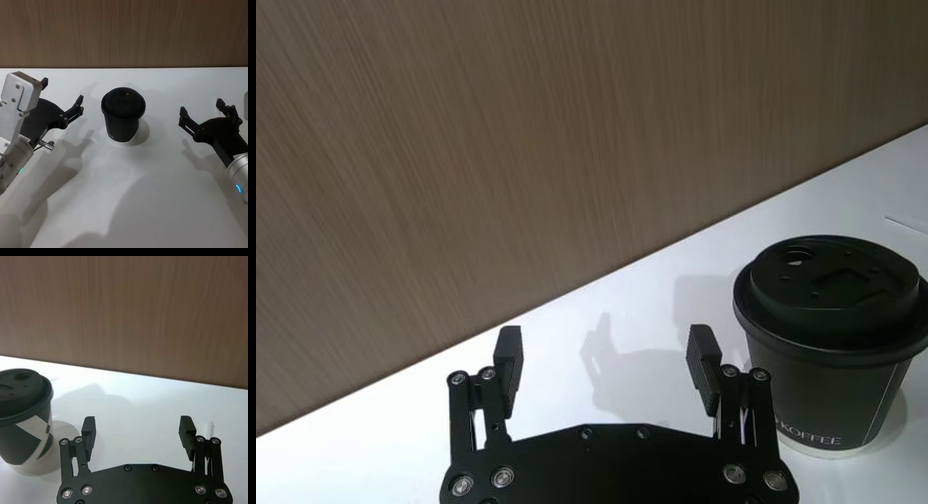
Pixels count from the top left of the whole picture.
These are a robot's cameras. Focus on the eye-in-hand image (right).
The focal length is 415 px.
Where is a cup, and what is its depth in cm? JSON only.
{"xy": [828, 346], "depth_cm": 17.8}
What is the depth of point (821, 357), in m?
0.178
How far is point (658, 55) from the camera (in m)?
0.371
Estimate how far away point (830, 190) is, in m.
0.483
